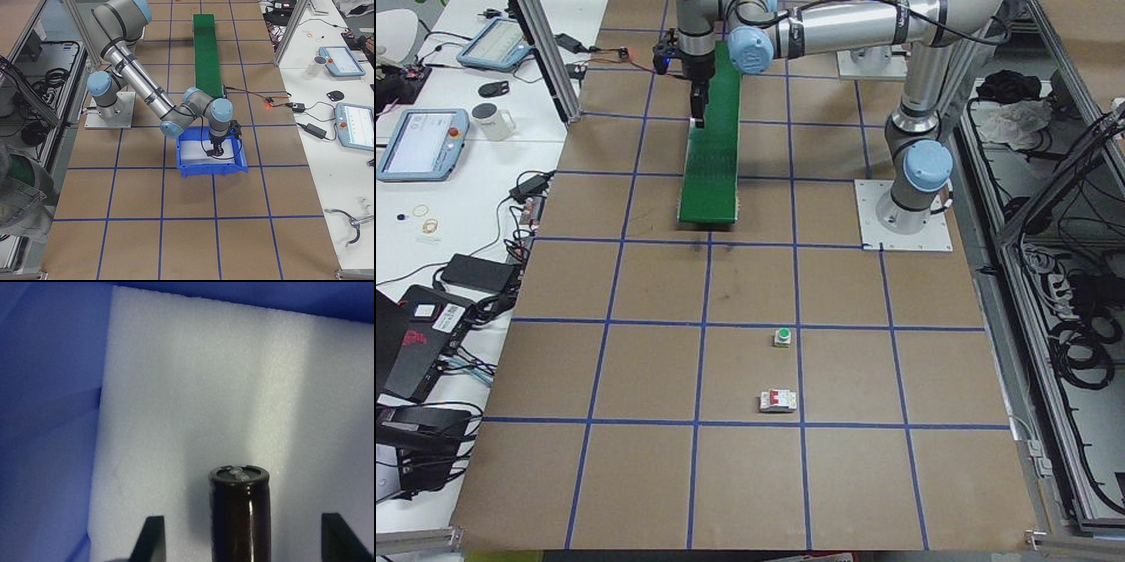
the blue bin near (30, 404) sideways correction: Left: 3 inches.
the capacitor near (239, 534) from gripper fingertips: 1 inch.
